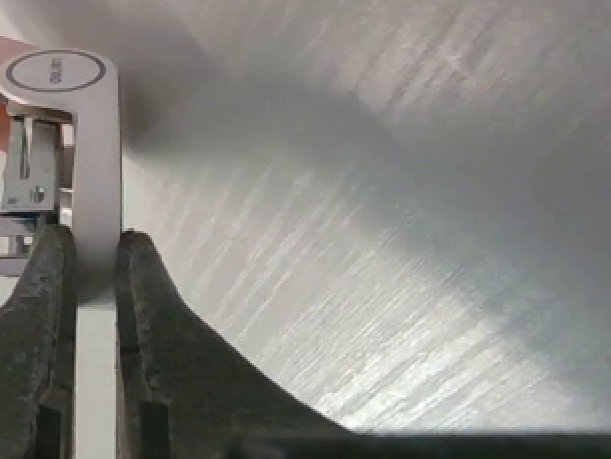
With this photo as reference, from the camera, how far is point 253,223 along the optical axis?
0.169 metres

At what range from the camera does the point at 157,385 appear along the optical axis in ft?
0.269

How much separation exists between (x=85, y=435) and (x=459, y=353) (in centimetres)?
8.7

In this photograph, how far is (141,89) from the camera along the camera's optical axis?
0.597 ft

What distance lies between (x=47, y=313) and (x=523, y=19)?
0.071m

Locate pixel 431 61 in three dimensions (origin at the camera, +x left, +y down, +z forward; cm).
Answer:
(-1.7, -2.4, 12.9)

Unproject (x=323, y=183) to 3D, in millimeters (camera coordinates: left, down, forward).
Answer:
(-2, -8, 152)

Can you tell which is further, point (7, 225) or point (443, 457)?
point (7, 225)

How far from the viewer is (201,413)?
7.5 centimetres

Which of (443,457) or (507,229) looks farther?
(507,229)

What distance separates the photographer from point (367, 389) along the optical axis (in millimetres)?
162

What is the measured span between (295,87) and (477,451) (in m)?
0.118

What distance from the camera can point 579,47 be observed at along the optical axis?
0.373ft

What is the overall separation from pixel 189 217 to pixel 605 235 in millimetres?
89

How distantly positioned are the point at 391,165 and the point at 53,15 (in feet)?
0.337

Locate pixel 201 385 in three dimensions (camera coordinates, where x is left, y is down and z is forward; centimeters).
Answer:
(1.0, 1.5, 8.3)

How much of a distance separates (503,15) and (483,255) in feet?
0.116

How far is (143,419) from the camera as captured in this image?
2.82 inches

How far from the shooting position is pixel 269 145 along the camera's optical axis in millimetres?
159

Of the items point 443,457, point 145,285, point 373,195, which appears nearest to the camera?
point 443,457

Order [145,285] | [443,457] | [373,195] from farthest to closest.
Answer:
[373,195] → [145,285] → [443,457]

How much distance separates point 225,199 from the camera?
0.173 metres
